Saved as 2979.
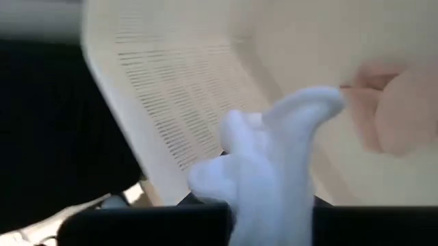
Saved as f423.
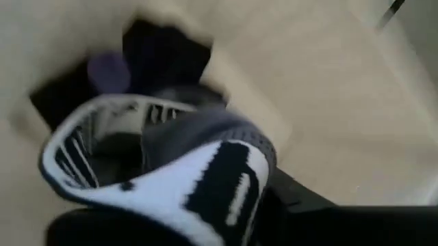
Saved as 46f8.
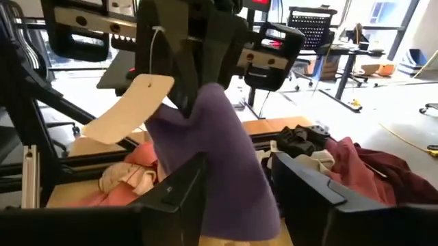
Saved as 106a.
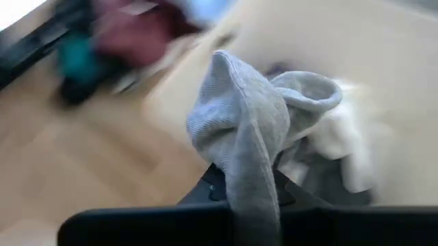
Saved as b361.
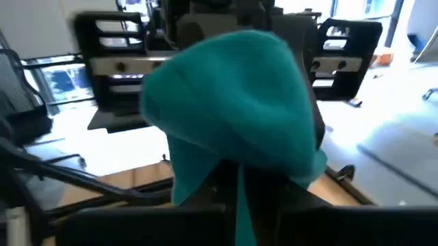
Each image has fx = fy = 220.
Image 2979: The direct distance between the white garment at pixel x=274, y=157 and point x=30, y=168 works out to 39 cm.
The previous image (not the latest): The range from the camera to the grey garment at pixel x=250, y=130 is 8 cm.
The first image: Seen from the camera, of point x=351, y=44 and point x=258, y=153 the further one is point x=351, y=44.
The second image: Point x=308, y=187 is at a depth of 31 cm.
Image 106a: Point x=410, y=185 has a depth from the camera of 33 cm.
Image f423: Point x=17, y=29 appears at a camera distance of 16 cm.
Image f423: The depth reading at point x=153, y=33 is 31 cm.
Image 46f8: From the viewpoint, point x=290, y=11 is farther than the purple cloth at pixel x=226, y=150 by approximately 192 cm.
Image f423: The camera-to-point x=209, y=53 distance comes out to 34 cm.
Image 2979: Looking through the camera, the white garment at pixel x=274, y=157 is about 8 cm away.
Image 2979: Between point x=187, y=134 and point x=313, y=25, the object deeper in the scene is point x=313, y=25.
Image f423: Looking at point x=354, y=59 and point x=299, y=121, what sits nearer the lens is point x=354, y=59.
